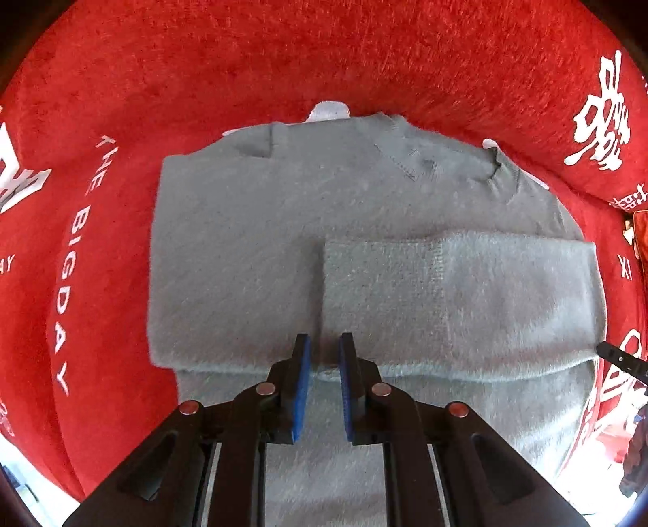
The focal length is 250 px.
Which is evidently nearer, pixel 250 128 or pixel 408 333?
pixel 408 333

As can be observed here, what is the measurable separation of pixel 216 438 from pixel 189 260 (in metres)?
0.105

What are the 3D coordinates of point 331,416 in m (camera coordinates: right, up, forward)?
(0.003, -0.078, 0.123)

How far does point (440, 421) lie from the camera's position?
6.5 cm

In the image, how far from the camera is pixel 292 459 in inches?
4.46

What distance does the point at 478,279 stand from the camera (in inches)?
5.59

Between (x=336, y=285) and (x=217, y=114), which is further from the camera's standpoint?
(x=217, y=114)

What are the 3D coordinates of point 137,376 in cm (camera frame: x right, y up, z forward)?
(-12.9, -7.0, 12.5)

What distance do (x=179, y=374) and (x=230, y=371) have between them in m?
0.034

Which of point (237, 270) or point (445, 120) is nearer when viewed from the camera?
point (237, 270)

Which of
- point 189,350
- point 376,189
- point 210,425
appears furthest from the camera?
point 376,189

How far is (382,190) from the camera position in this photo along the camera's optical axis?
0.161m

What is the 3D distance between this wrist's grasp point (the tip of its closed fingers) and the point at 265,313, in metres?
0.035

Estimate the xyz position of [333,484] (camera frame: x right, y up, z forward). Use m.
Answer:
(0.005, -0.126, 0.111)

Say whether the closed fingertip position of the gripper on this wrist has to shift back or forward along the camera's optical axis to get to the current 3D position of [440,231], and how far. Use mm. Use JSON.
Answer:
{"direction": "forward", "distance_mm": 27}

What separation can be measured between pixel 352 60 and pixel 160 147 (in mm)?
184

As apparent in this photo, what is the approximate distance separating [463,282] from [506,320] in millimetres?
46

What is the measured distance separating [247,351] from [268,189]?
0.324ft

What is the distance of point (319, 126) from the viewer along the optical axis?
17.6 centimetres

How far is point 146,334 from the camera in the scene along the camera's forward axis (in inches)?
5.25

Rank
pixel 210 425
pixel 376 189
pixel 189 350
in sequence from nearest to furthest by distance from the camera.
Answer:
pixel 210 425 → pixel 189 350 → pixel 376 189

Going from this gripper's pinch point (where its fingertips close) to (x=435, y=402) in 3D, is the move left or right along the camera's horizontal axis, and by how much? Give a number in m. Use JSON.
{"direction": "right", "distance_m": 0.068}

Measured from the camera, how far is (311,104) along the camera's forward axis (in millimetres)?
177

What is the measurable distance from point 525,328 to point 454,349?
73 mm

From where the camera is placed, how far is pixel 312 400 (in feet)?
0.409

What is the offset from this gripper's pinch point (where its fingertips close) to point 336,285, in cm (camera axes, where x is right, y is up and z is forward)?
(0.6, 2.9, 0.3)

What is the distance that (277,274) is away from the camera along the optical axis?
0.450 feet
